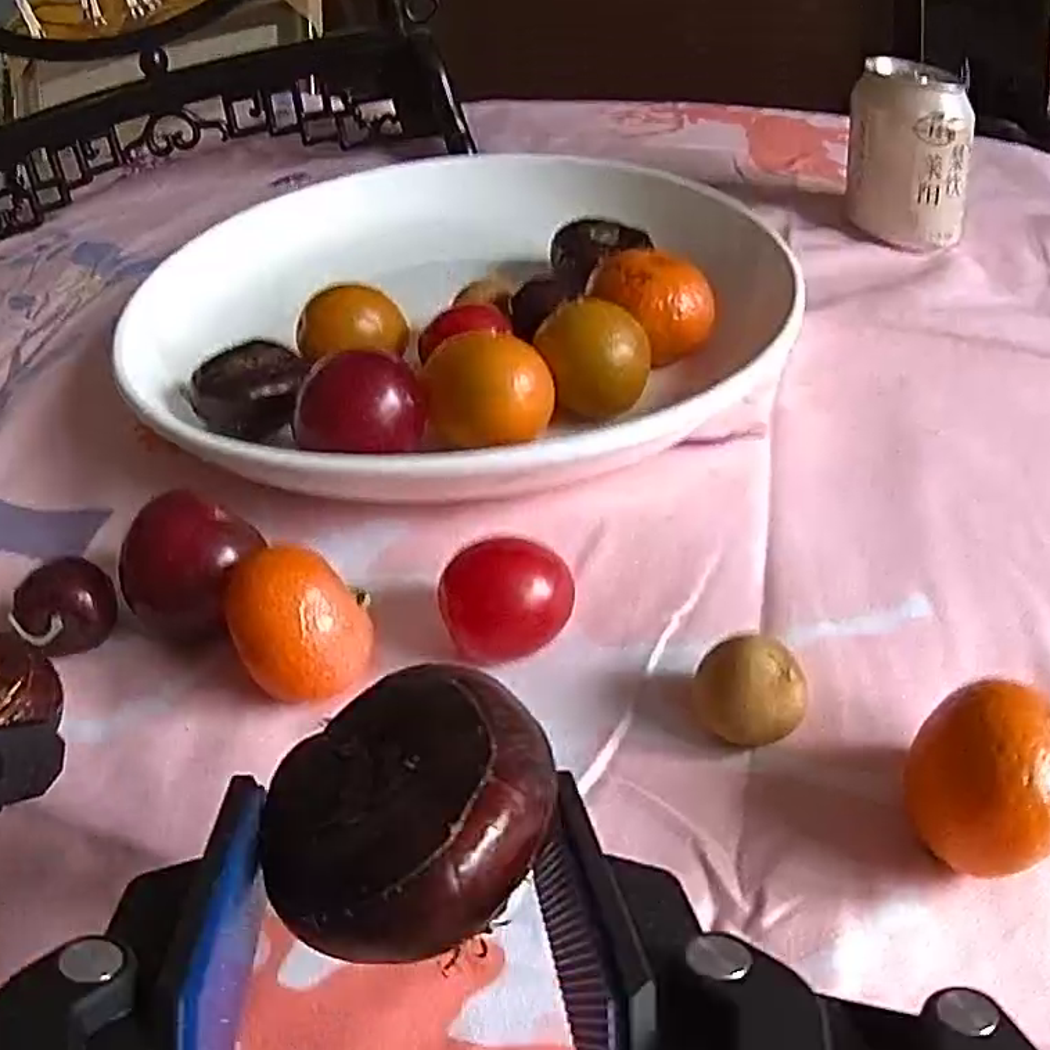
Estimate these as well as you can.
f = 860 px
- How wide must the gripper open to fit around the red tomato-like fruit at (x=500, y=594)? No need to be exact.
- About 0.03 metres
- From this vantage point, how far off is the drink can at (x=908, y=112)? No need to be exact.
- About 0.30 metres
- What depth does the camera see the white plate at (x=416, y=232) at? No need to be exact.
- About 0.38 metres
